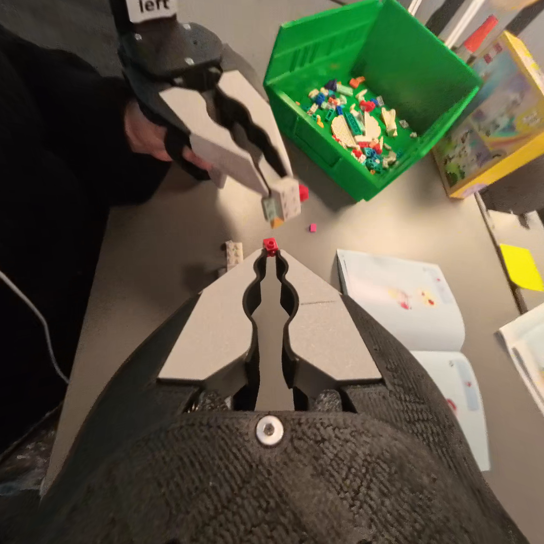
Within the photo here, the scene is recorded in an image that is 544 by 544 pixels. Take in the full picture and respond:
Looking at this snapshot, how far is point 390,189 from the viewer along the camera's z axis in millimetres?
372

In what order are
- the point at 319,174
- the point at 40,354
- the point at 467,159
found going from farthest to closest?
the point at 467,159 > the point at 319,174 > the point at 40,354

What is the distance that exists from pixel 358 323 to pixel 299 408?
183 mm

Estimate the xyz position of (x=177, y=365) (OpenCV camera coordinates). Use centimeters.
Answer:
(-2.8, 2.8, 6.8)

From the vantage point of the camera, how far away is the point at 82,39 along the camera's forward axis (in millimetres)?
1210

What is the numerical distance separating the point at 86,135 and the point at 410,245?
0.41 metres

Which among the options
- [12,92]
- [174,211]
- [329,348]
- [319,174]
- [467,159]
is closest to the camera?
[329,348]

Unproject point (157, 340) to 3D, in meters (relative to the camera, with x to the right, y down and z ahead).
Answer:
(-0.038, 0.023, 0.076)

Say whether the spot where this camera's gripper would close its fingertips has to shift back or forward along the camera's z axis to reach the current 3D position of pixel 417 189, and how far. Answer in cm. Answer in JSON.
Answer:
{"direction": "forward", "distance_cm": 23.8}

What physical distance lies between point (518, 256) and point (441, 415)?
0.54 meters

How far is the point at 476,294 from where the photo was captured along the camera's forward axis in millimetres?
348

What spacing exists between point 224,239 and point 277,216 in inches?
4.18

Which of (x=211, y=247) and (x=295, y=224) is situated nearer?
(x=211, y=247)

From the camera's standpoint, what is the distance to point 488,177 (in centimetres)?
37.0

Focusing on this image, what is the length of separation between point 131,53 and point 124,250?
0.508 feet

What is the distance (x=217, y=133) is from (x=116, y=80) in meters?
0.14

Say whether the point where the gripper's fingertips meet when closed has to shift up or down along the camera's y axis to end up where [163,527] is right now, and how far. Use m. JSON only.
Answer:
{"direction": "down", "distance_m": 0.056}

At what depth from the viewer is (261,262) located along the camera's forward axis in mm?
123

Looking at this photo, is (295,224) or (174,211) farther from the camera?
(295,224)

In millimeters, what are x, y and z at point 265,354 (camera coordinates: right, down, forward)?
(-6, 83, 232)

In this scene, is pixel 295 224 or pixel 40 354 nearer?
pixel 40 354

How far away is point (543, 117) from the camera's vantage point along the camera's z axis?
11.65 inches

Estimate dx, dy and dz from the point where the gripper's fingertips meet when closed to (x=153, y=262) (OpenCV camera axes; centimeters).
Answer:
(-11.9, 0.4, 7.6)

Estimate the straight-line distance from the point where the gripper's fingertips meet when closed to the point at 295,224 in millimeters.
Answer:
153

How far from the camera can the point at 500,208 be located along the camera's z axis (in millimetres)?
452

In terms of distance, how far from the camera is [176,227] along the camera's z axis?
24.8 centimetres

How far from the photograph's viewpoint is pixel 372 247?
1.049 feet
